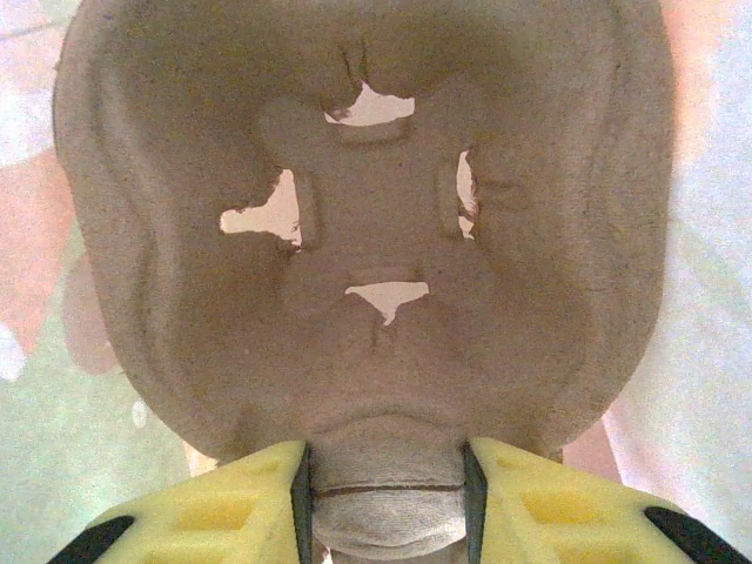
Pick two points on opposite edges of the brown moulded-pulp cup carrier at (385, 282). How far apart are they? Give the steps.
Actual size: about 10.3 cm
Endpoints: (95, 282), (660, 282)
Size in the image = 660 - 95 = 565 px
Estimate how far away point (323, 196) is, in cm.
11.2
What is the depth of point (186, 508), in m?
0.068
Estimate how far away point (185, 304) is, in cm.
8.9
